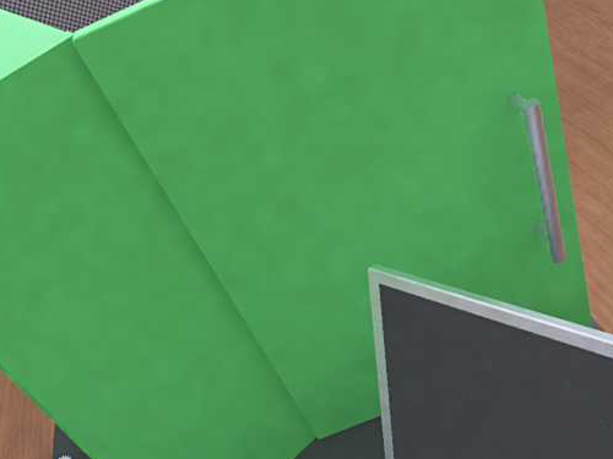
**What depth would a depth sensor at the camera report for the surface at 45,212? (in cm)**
~42 centimetres

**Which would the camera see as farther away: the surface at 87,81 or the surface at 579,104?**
the surface at 579,104

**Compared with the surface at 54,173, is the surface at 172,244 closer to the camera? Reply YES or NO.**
NO

